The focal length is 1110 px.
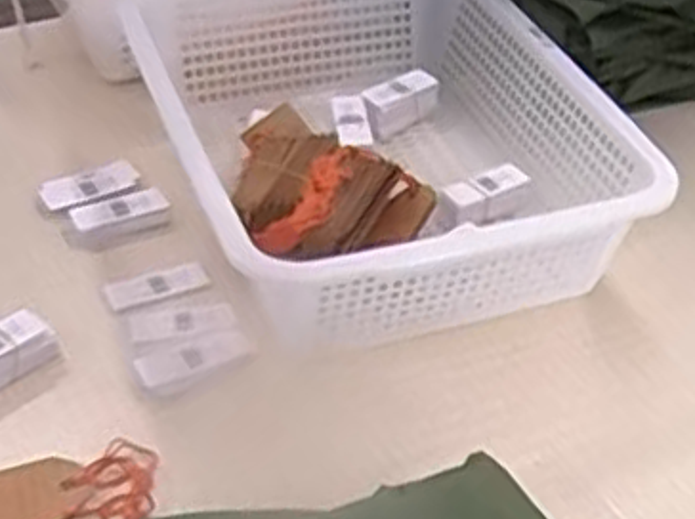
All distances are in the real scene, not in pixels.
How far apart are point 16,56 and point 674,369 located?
74.7cm

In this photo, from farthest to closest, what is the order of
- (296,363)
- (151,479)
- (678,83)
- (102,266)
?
(678,83) → (102,266) → (296,363) → (151,479)

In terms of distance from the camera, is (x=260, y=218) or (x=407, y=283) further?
(x=260, y=218)

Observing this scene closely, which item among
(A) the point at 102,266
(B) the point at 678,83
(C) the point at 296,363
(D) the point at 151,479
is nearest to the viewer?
(D) the point at 151,479

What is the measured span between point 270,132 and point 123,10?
0.172m

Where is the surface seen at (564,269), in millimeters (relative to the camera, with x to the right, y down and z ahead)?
(172, 8, 874)

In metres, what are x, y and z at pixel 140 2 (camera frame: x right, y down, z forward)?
(-0.195, -0.243, 1.071)

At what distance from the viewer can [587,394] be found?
0.867m

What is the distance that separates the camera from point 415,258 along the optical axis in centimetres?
79.7

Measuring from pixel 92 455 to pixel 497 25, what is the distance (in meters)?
0.580

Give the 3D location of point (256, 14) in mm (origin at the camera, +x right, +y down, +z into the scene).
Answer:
(-92, -250, 1146)

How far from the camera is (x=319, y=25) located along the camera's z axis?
1.159 metres

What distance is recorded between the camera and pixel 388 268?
2.592ft

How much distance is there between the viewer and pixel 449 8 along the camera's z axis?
1.143 meters

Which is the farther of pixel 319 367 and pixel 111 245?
pixel 111 245

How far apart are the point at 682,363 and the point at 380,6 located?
0.501 meters

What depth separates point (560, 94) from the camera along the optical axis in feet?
3.313

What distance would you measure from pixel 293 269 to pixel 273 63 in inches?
16.85

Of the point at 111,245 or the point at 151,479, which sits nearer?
the point at 151,479

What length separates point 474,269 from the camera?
0.832 m

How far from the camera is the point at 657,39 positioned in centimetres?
110.1

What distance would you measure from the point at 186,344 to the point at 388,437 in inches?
7.26

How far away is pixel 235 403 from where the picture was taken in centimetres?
84.8
